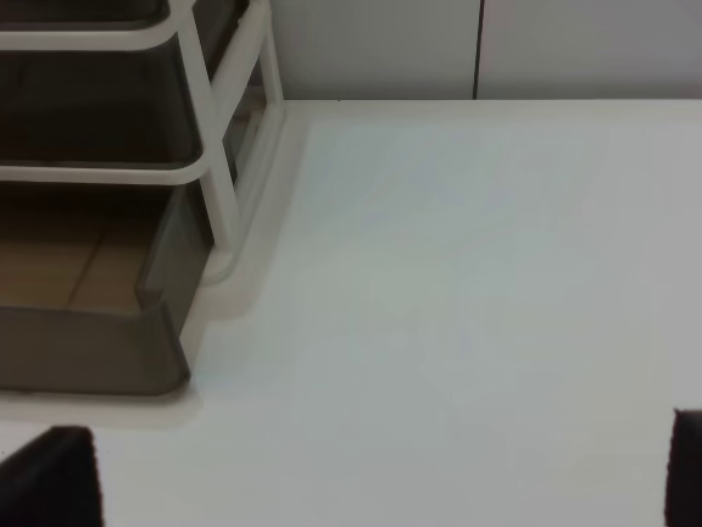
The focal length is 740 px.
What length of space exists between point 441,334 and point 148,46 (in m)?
0.234

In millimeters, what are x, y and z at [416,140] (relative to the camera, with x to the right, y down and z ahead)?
(52, -98, 590)

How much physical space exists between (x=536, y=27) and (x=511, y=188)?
0.145 metres

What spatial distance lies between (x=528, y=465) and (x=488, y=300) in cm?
11.6

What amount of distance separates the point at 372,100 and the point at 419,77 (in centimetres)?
4.6

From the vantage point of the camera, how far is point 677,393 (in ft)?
1.390

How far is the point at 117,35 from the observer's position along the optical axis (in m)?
0.367

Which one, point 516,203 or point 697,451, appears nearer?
point 697,451

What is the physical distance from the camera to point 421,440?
0.410 metres

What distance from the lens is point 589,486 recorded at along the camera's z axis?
0.387 m

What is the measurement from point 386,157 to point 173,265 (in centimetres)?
21.1

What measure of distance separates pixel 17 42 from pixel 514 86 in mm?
404

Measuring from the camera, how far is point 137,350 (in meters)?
0.402

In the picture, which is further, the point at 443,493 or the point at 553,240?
the point at 553,240

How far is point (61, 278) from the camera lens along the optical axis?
48.4 cm

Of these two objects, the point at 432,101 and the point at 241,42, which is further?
the point at 432,101

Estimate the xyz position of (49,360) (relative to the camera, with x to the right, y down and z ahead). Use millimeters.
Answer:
(-166, 53, 416)

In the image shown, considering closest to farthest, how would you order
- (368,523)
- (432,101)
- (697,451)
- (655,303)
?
1. (697,451)
2. (368,523)
3. (655,303)
4. (432,101)

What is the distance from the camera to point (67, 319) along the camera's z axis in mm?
384

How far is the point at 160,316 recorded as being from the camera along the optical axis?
39.2 centimetres

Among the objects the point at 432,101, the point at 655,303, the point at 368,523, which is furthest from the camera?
the point at 432,101

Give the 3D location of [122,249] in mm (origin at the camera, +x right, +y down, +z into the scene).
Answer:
(-151, -9, 495)

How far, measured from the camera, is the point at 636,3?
576mm
